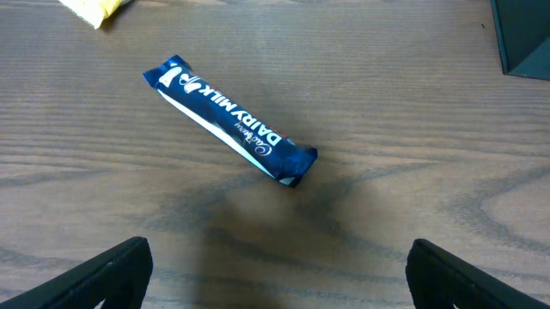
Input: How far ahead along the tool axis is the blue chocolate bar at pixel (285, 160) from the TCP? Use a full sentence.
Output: The along-axis distance from the fingertips to the blue chocolate bar works out to 9.9 centimetres.
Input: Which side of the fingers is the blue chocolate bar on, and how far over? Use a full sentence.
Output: Relative to the jaws, the side-to-side position of the blue chocolate bar is 0.7 centimetres to the right.
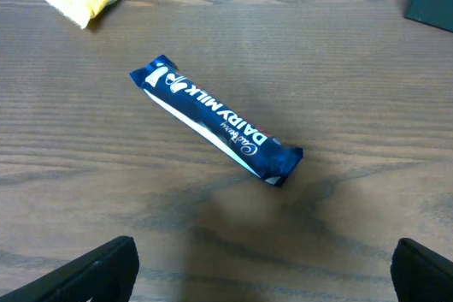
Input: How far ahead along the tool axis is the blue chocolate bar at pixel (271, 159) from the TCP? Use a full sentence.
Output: The along-axis distance from the fingertips to the blue chocolate bar works out to 9.9 centimetres.
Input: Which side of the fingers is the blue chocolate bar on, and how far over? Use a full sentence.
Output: Relative to the jaws, the side-to-side position of the blue chocolate bar is 0.7 centimetres to the right.
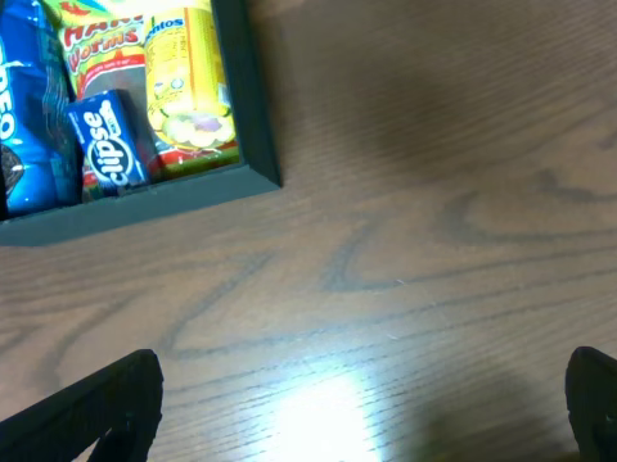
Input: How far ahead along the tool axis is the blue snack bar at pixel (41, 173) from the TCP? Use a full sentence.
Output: The along-axis distance from the fingertips to the blue snack bar at pixel (41, 173) works out to 20.7 centimetres.
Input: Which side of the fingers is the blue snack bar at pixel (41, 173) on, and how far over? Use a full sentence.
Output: Relative to the jaws, the side-to-side position of the blue snack bar at pixel (41, 173) is 22.5 centimetres to the left.
